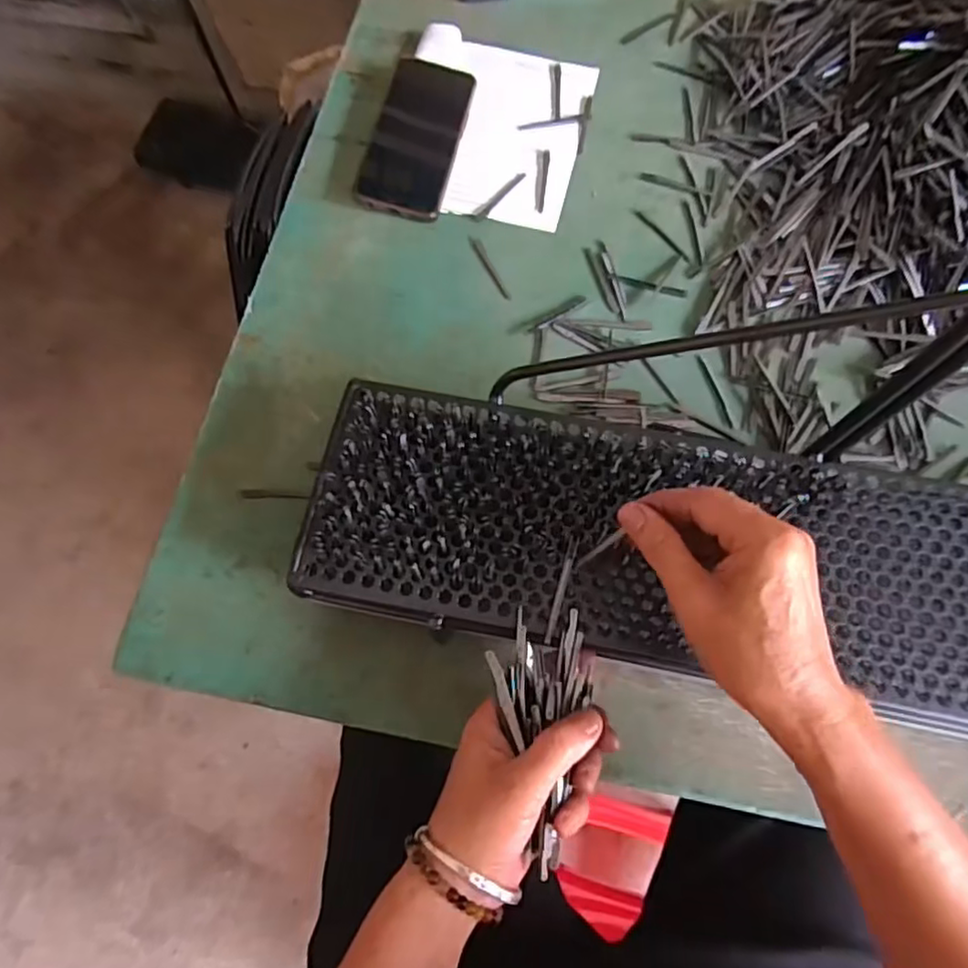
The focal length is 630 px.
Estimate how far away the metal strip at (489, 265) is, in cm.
53.4
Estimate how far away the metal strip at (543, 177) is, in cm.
56.5
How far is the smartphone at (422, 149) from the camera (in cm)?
56.6
